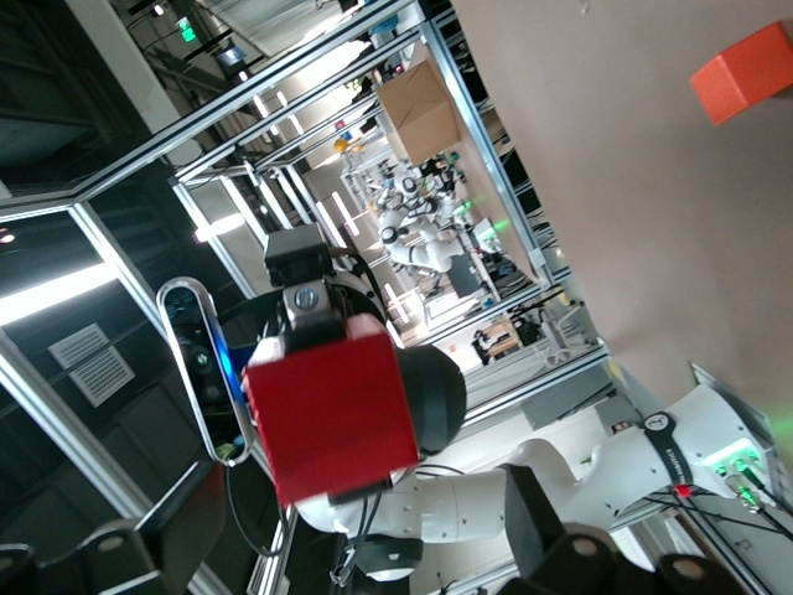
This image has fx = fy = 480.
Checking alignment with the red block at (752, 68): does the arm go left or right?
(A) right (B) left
A
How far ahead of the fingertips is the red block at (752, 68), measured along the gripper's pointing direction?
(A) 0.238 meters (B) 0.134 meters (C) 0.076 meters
A
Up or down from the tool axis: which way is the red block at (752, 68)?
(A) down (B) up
B
